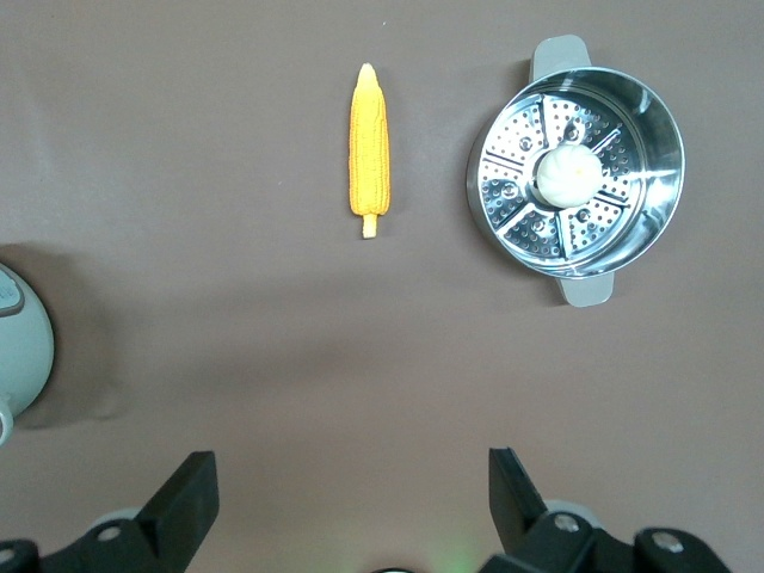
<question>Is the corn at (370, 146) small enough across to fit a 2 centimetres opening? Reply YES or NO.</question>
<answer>NO</answer>
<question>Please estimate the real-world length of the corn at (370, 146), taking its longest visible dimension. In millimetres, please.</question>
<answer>approx. 211 millimetres</answer>
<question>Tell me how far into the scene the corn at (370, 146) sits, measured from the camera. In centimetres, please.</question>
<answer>approx. 55.7 centimetres</answer>
